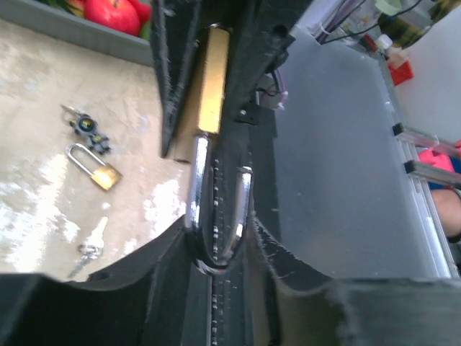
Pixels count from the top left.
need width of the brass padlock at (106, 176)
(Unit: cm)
Somewhere near 2.5 cm.
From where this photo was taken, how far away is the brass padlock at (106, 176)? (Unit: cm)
The brass padlock at (106, 176) sits about 35.6 cm away.
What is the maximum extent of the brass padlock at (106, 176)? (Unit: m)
Approximately 0.078 m.
